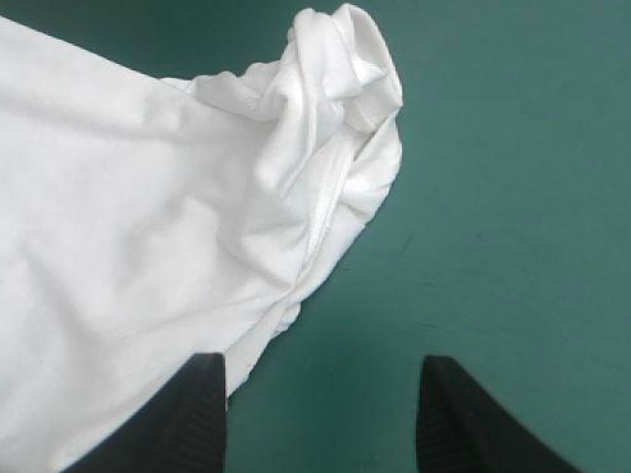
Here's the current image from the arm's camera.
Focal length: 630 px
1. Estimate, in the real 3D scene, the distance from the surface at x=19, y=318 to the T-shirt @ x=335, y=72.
208 millimetres
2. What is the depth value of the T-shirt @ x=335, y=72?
320 millimetres
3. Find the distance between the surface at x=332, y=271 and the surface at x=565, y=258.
123 millimetres
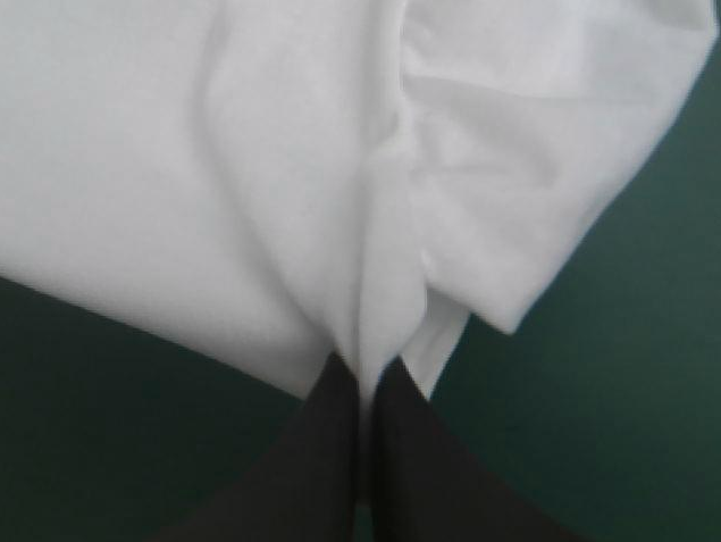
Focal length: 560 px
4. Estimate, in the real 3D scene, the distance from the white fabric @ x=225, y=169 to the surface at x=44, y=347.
117 millimetres
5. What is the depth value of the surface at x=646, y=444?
191 millimetres
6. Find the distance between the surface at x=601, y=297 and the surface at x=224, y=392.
136 millimetres
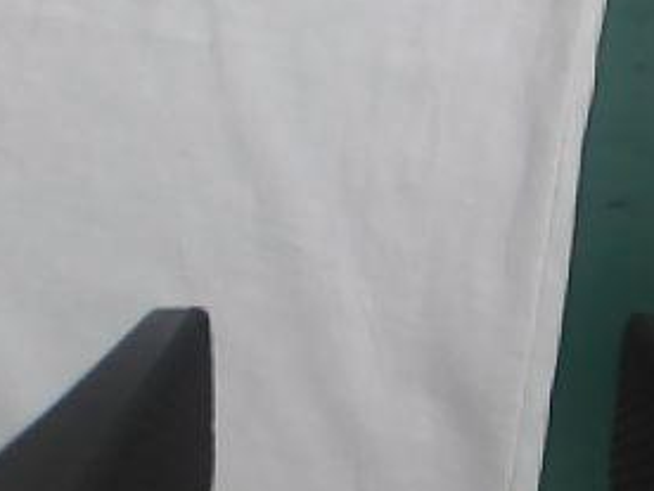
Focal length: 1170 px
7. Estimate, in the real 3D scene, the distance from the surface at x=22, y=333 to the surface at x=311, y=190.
89 millimetres
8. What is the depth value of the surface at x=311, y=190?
310 millimetres
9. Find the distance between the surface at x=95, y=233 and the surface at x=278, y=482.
82 millimetres
